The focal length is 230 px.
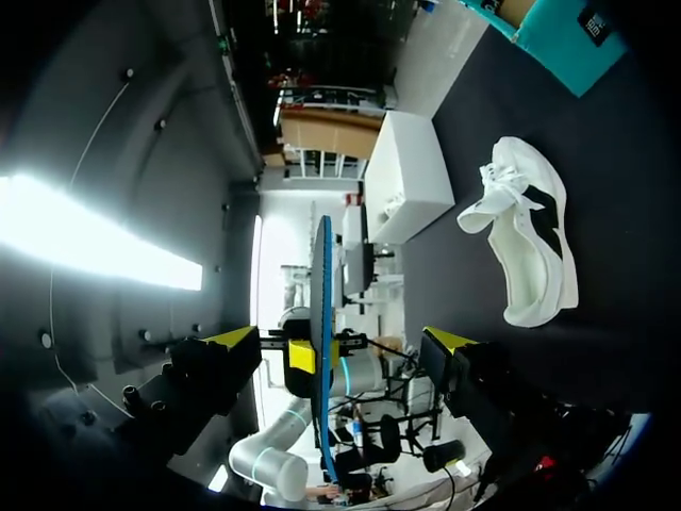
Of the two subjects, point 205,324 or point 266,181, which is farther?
point 266,181

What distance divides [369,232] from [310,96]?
3009 millimetres

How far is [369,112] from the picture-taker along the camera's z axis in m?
3.114

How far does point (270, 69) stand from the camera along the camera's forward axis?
2.795 meters

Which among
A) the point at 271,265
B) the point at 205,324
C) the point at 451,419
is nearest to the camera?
the point at 451,419

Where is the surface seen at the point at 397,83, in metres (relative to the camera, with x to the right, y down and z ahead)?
(0.856, -2.604, 2.718)

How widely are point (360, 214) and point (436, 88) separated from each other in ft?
5.264

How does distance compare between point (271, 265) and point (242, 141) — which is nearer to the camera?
point (242, 141)

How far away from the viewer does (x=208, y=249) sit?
158.29 inches

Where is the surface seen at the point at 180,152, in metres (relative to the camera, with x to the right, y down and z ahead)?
(-2.501, -1.523, 2.577)

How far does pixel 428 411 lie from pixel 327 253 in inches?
83.26

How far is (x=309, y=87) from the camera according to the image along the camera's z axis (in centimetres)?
270.6

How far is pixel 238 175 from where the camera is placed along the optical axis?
4786 mm

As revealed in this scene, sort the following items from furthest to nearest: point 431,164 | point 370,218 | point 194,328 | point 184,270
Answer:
1. point 194,328
2. point 184,270
3. point 370,218
4. point 431,164

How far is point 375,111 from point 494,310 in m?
3.579

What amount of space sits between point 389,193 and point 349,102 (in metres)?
2.938

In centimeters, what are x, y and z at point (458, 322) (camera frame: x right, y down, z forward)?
(28.2, 17.2, 47.9)

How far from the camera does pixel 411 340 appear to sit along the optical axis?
0.750m

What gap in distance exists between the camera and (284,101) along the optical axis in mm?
2761

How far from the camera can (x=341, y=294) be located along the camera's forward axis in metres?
3.076

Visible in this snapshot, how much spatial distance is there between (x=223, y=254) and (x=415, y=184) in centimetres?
515.8

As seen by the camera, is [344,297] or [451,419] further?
[344,297]

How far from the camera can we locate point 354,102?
290.8 cm
